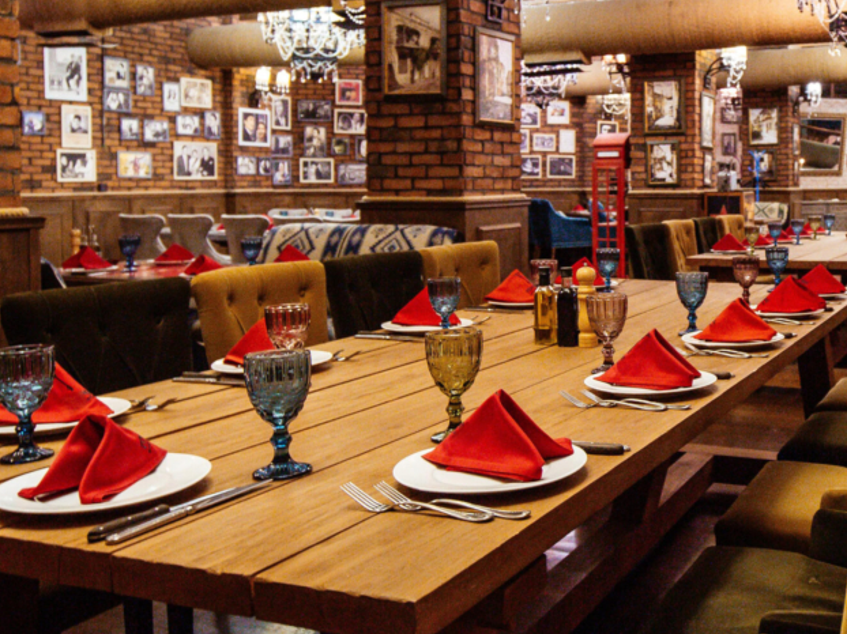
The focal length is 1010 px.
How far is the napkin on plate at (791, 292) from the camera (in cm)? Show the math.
Opposite edges: (757, 306), (826, 304)
Real size: about 19.9 cm
Size in pixels = sqrt((826 - 757)^2 + (306 - 304)^2) = 69 px
Distance = focal length * real size / size in pixels = 1010 * 19.9 / 69 = 291.3 cm
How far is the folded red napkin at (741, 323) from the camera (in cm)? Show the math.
Opposite edges: (696, 334), (777, 334)
Real size: about 19.3 cm
Size in pixels = 777 - 696 = 81 px
Distance = focal length * real size / size in pixels = 1010 * 19.3 / 81 = 240.7 cm
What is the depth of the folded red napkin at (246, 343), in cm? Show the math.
Opposite edges: (223, 362), (264, 321)
Real size: about 12.1 cm
Size in pixels = sqrt((264 - 223)^2 + (362 - 321)^2) = 58 px
Distance = focal length * real size / size in pixels = 1010 * 12.1 / 58 = 210.7 cm
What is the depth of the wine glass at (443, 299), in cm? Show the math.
Opposite edges: (443, 277), (443, 328)
Real size: about 12.6 cm
Size in pixels = 328 - 277 = 51 px
Distance = focal length * real size / size in pixels = 1010 * 12.6 / 51 = 249.5 cm
